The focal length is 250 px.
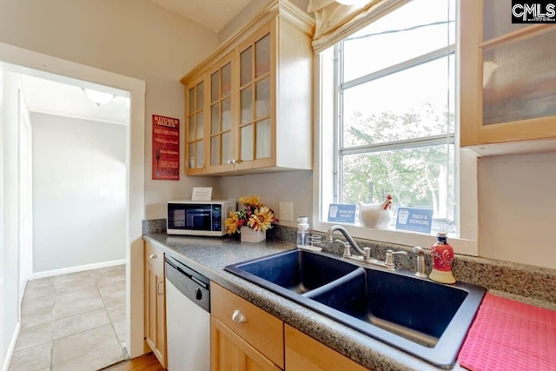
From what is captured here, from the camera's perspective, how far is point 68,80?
1664 millimetres

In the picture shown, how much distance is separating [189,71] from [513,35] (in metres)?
2.02

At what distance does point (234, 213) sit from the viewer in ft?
5.49

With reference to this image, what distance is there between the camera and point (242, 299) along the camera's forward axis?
913mm

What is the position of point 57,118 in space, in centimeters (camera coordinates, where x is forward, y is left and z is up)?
(361, 318, 97)

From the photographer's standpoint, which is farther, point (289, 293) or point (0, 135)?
point (0, 135)

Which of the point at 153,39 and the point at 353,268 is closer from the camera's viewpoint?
the point at 353,268

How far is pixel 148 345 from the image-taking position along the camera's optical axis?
1.86m

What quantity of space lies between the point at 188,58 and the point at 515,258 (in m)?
2.49

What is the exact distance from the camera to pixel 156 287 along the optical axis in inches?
64.9

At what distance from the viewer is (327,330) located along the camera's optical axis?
2.07 ft

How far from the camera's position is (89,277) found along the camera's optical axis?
346cm

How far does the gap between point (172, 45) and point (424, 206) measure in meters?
2.22

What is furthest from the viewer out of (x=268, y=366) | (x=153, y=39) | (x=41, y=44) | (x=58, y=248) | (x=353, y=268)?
(x=58, y=248)

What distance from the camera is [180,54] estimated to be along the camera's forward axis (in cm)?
214

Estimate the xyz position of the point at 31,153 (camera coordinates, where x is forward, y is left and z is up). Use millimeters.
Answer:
(3424, 3370, 440)

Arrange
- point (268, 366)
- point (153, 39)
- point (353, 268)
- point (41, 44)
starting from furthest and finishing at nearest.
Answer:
point (153, 39), point (41, 44), point (353, 268), point (268, 366)

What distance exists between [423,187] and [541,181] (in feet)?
1.42

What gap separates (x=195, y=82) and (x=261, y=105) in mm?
902

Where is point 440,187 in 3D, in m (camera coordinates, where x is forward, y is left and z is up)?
(1.17, -0.76, -0.01)

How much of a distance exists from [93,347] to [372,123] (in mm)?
2569

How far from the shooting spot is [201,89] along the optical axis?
1.98 m

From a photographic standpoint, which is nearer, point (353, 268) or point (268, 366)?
point (268, 366)
